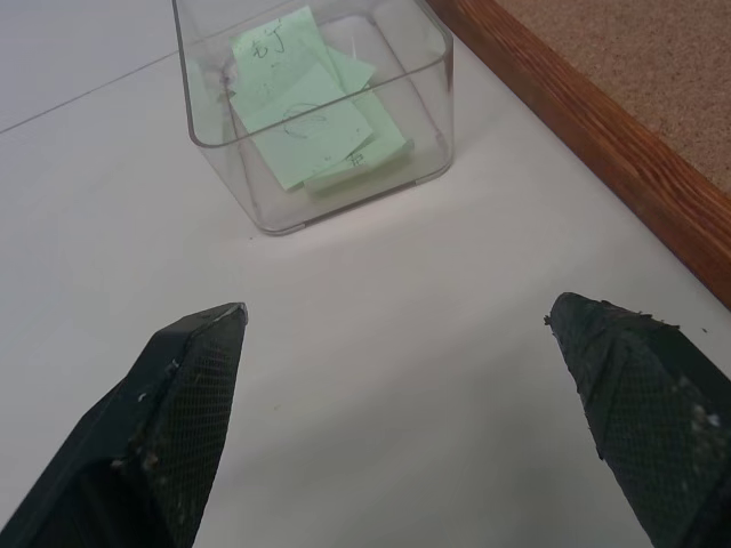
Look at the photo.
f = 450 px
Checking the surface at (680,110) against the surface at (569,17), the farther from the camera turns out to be the surface at (569,17).
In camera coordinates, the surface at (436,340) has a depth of 6.3 inches.
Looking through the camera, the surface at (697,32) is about 7.6 inches away.
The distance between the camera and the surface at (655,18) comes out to 7.9 inches.
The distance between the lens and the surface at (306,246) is 8.0 inches.
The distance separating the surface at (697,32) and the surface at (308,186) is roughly 7.2 inches.
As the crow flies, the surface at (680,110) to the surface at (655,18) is 2.3 inches.
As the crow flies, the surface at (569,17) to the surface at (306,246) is 6.7 inches.
